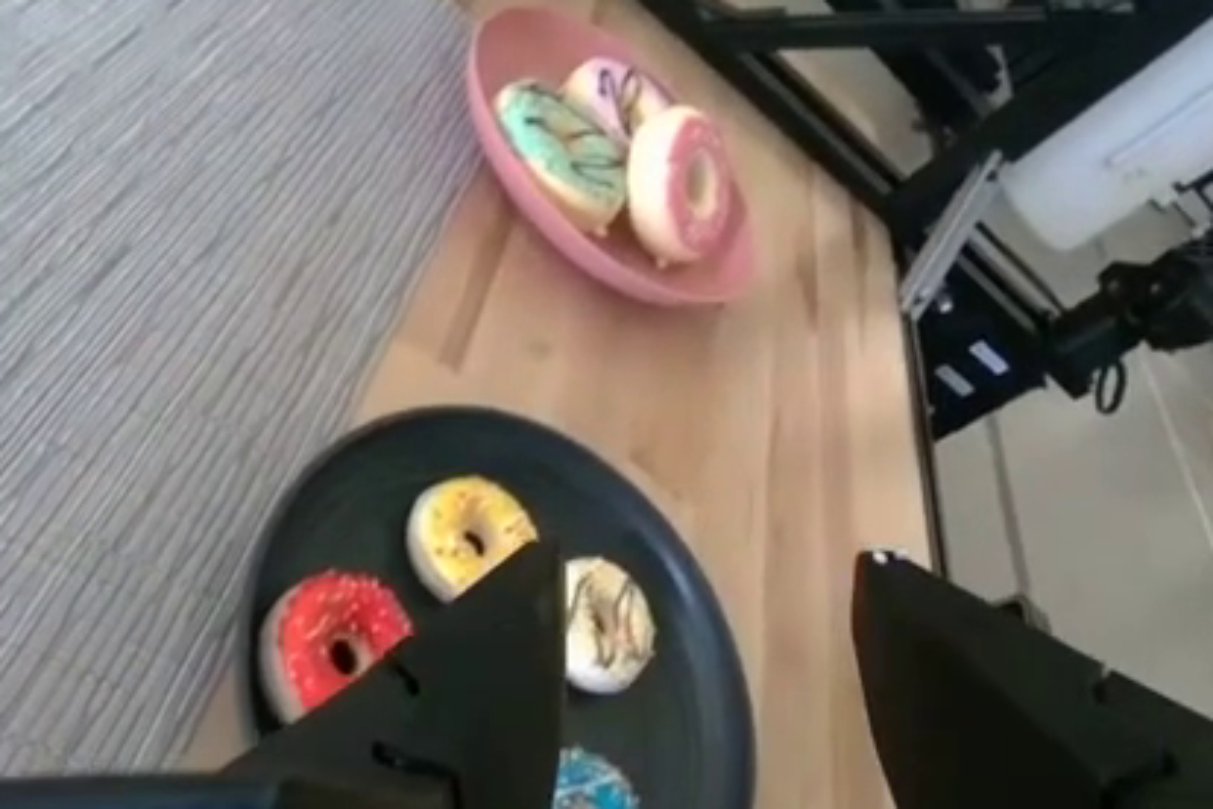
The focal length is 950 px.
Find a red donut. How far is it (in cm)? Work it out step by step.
Position in the image: (332, 631)
Endpoints: (261, 680), (385, 587)
Size in pixels = sqrt((385 - 261)^2 + (680 - 587)^2) = 155 px
True size: about 4.6 cm
Depth = focal length * true size / size in pixels = 950 * 4.6 / 155 = 28.2 cm
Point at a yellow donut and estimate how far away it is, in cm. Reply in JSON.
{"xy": [470, 526], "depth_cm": 32.6}
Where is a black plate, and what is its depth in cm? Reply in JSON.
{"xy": [672, 725], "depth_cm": 35.4}
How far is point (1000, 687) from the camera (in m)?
0.075
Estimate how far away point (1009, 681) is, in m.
0.075
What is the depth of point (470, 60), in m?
0.445
